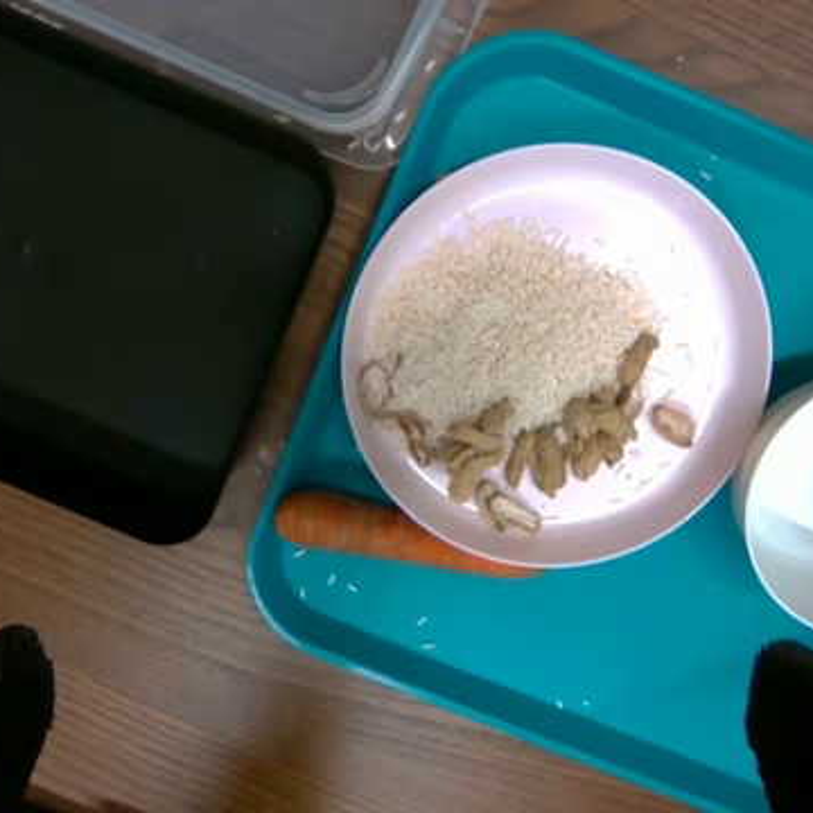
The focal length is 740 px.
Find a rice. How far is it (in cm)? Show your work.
Pixel: (513, 319)
Opposite edges: (393, 398), (600, 265)
Size in the image = sqrt((600 - 393)^2 + (398 - 265)^2) = 246 px
Actual size: about 10.9 cm
Depth = focal length * actual size / size in the image = 740 * 10.9 / 246 = 32.8 cm
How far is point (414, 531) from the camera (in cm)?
34.0
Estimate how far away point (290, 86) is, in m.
0.318
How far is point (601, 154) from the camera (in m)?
0.306
